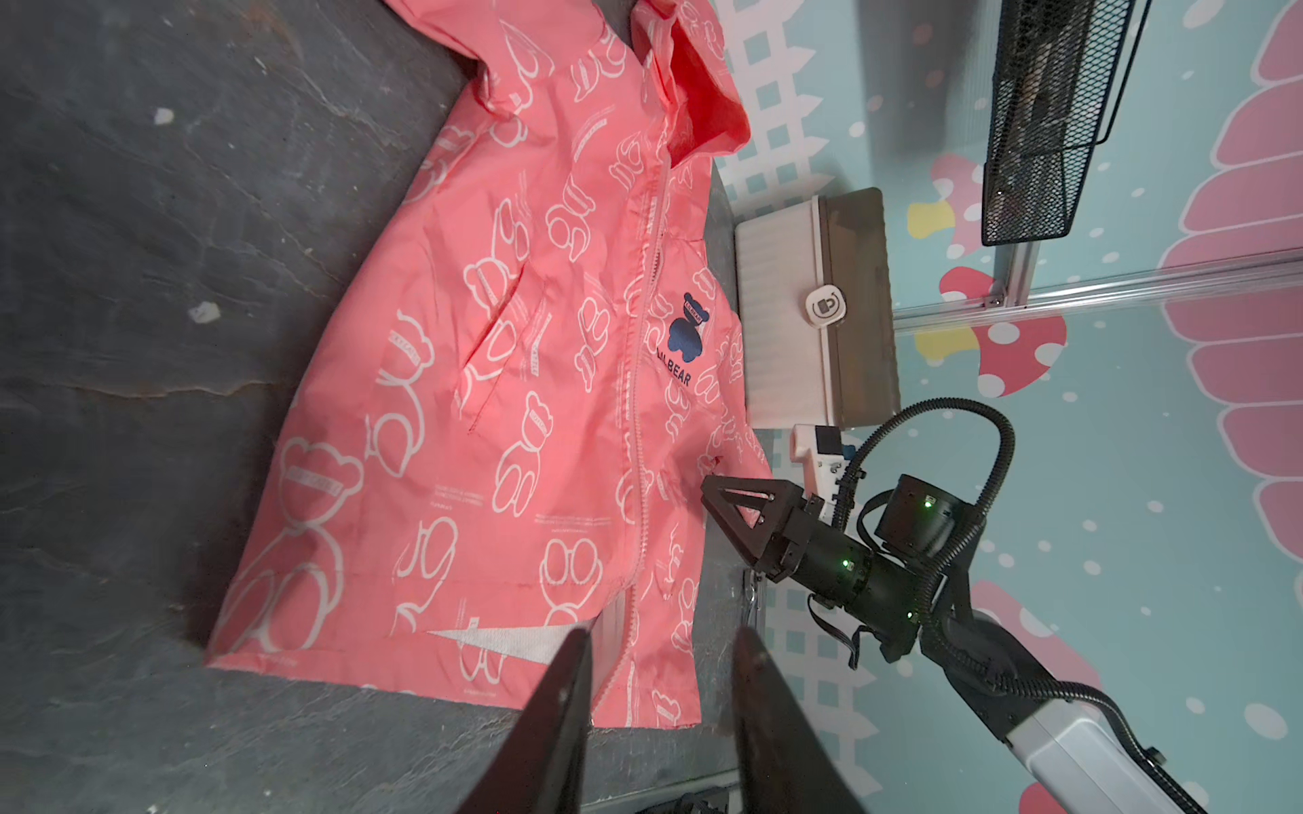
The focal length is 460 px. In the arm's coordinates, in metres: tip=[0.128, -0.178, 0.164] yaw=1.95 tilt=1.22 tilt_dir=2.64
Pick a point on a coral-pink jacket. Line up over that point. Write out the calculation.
Coral-pink jacket: at (518, 411)
Going straight down, the gripper lands at: (314, 595)
Error right in the picture ≈ 0.107 m
Error up in the picture ≈ 0.071 m
Picture right, in the arm's axes = (cos(yaw), sin(yaw)) = (cos(1.95), sin(1.95)) = (-0.370, 0.929)
Picture up, in the arm's axes = (-sin(yaw), cos(yaw)) = (-0.929, -0.370)
Move = error right · picture right + error up · picture up = 0.107 · (-0.370, 0.929) + 0.071 · (-0.929, -0.370) = (-0.106, 0.073) m
Target = tip + move = (0.128, -0.178) + (-0.106, 0.073) = (0.022, -0.105) m
Distance to move = √((-0.106)² + 0.073²) = 0.129 m
Lined up before moving (within 0.02 m)? 0.129 ≥ 0.02, so no
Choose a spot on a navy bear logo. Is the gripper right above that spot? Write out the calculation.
Navy bear logo: at (685, 340)
Going straight down, the gripper lands at: (314, 595)
Error right in the picture ≈ 0.324 m
Error up in the picture ≈ 0.167 m
Picture right, in the arm's axes = (cos(yaw), sin(yaw)) = (cos(1.95), sin(1.95)) = (-0.370, 0.929)
Picture up, in the arm's axes = (-sin(yaw), cos(yaw)) = (-0.929, -0.370)
Move = error right · picture right + error up · picture up = 0.324 · (-0.370, 0.929) + 0.167 · (-0.929, -0.370) = (-0.275, 0.239) m
Target = tip + move = (0.128, -0.178) + (-0.275, 0.239) = (-0.147, 0.061) m
Distance to move = √((-0.275)² + 0.239²) = 0.364 m
Lined up (within 0.02 m)? 0.364 ≥ 0.02, so no
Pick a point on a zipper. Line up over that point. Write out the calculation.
Zipper: at (658, 218)
Going straight down, the gripper lands at: (314, 595)
Error right in the picture ≈ 0.256 m
Error up in the picture ≈ 0.257 m
Picture right, in the arm's axes = (cos(yaw), sin(yaw)) = (cos(1.95), sin(1.95)) = (-0.370, 0.929)
Picture up, in the arm's axes = (-sin(yaw), cos(yaw)) = (-0.929, -0.370)
Move = error right · picture right + error up · picture up = 0.256 · (-0.370, 0.929) + 0.257 · (-0.929, -0.370) = (-0.333, 0.143) m
Target = tip + move = (0.128, -0.178) + (-0.333, 0.143) = (-0.205, -0.035) m
Distance to move = √((-0.333)² + 0.143²) = 0.362 m
Lined up before moving (within 0.02 m)? 0.362 ≥ 0.02, so no
